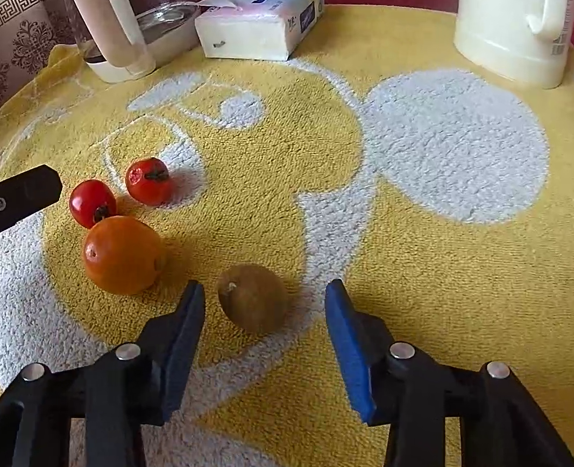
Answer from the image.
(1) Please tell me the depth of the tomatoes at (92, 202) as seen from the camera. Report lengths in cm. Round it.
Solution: 16 cm
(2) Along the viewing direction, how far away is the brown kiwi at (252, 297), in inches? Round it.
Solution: 5 in
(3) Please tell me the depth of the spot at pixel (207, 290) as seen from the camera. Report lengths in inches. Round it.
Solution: 6 in
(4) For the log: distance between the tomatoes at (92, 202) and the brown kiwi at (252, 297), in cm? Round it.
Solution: 11 cm
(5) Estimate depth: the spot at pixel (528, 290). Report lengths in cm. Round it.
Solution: 12 cm
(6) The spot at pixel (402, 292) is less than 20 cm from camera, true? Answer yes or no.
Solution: yes
